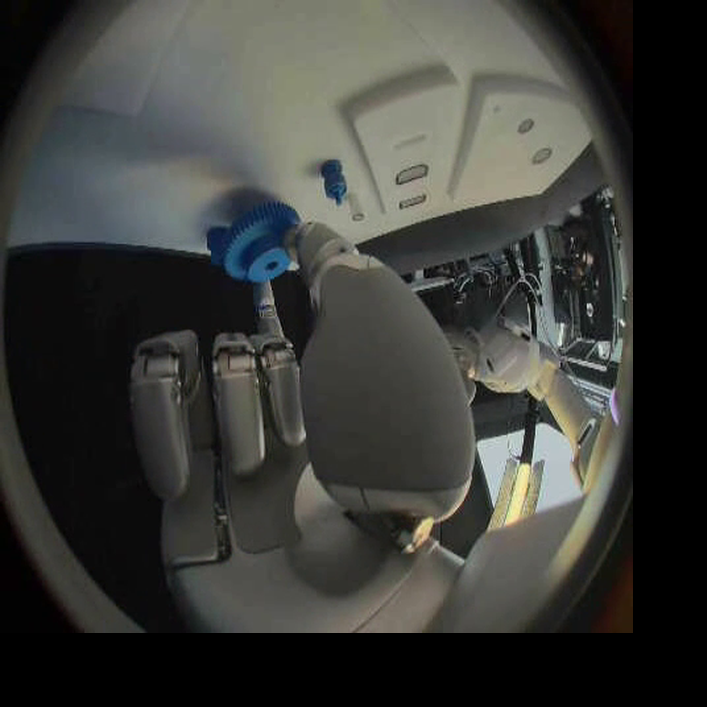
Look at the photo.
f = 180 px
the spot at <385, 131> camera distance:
6 centimetres.
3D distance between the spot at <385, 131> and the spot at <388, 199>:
7 centimetres.
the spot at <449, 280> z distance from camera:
118 centimetres.
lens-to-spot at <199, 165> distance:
7 centimetres.
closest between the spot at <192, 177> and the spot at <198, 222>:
The spot at <192, 177>.
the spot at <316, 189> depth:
11 centimetres.
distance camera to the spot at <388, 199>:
12 centimetres.
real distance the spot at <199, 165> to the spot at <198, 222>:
5 centimetres.
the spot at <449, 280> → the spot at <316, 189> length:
154 centimetres.
